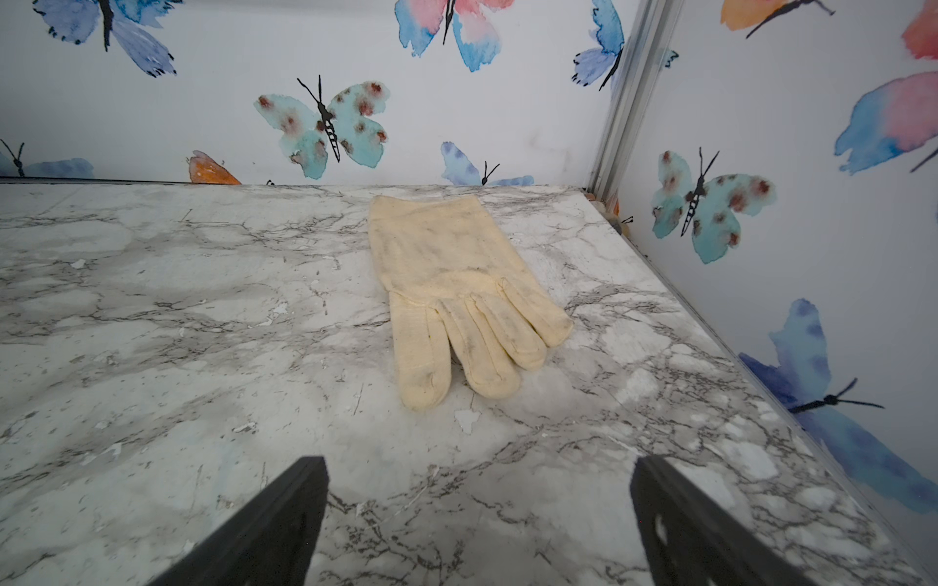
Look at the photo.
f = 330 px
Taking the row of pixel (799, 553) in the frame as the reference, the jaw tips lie above it.
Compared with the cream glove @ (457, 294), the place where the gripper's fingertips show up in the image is lower.
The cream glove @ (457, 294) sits 17 centimeters from the gripper's fingertips.
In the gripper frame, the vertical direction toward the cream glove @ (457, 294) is down.
